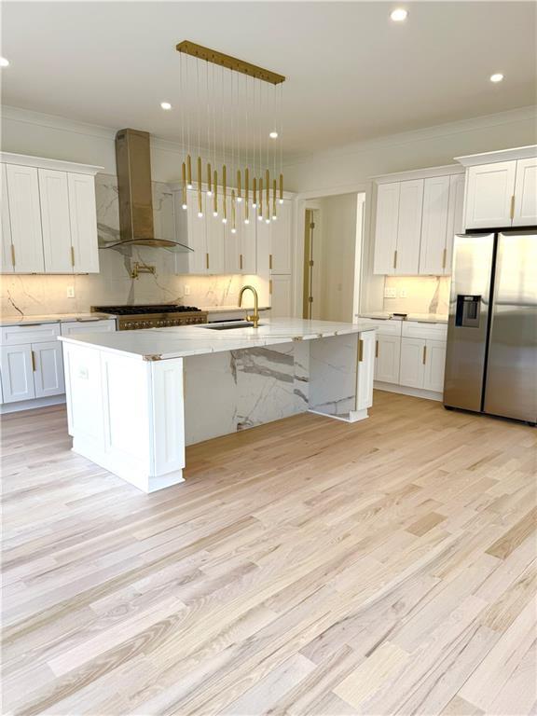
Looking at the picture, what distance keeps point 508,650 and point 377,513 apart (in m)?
1.04

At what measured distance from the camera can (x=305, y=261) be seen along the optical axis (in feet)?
27.3

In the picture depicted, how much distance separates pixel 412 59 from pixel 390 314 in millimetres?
2684

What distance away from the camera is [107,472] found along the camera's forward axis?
131 inches

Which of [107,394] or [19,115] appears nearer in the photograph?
[107,394]

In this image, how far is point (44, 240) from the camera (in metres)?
4.90

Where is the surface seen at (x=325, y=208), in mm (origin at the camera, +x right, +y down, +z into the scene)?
(976, -2547, 8305)

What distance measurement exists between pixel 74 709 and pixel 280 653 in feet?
2.27

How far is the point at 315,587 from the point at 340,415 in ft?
8.19

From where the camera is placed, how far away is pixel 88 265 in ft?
17.2

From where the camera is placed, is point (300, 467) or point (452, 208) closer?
point (300, 467)

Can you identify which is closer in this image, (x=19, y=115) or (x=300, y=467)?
(x=300, y=467)

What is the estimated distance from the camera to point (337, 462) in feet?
11.6

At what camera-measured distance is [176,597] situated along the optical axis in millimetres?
2062

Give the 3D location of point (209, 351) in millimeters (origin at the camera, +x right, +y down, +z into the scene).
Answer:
(-376, -39, 3100)

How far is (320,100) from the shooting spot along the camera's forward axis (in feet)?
14.9

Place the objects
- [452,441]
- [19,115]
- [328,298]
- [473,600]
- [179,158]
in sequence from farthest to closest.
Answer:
[328,298], [179,158], [19,115], [452,441], [473,600]

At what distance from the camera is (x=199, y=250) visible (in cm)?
623

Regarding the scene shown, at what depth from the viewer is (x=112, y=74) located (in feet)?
12.9

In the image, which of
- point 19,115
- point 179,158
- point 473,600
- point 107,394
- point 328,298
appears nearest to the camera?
point 473,600

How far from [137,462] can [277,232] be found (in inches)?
183

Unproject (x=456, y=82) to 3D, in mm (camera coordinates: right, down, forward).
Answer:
(1570, -2303, 4078)

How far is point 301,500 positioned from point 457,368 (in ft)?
8.42
